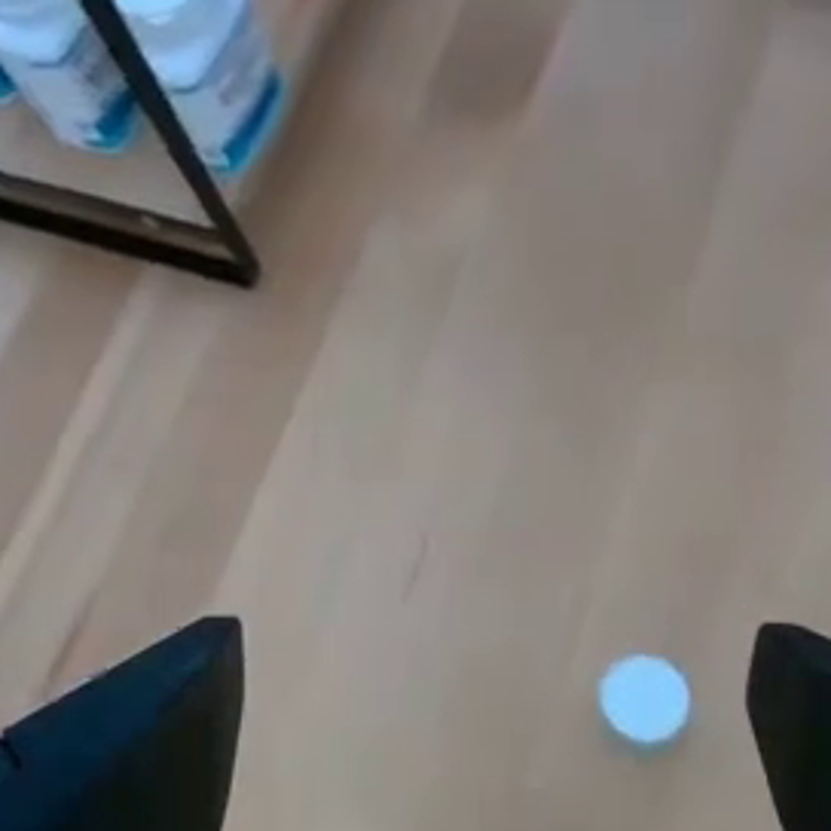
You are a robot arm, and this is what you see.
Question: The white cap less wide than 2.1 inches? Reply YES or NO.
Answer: YES.

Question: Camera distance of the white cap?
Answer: 12 inches.

